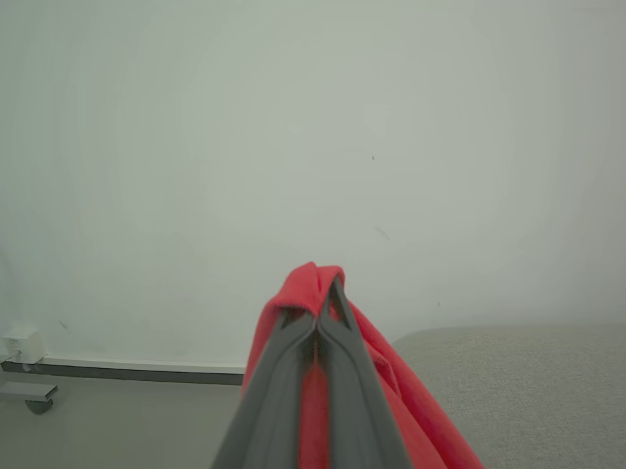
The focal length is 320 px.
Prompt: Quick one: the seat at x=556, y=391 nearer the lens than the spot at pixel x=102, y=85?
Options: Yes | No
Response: Yes

